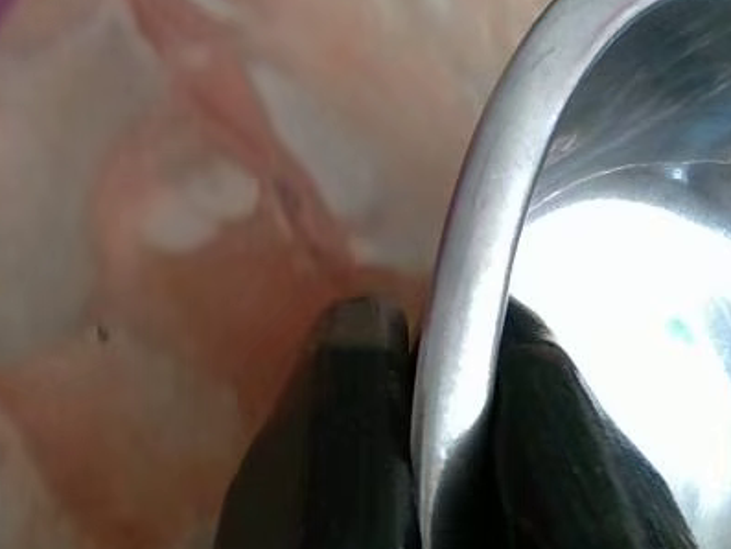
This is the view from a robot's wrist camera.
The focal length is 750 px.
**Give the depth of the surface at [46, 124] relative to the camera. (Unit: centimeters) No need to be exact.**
12 cm.

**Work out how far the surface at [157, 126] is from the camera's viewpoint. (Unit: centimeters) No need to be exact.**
13 cm.

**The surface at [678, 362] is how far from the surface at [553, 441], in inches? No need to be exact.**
4 in.

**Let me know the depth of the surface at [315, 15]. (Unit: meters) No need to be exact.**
0.16 m.

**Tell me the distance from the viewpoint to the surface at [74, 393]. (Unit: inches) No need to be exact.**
4 in.

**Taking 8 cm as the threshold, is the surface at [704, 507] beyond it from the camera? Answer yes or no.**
Yes.

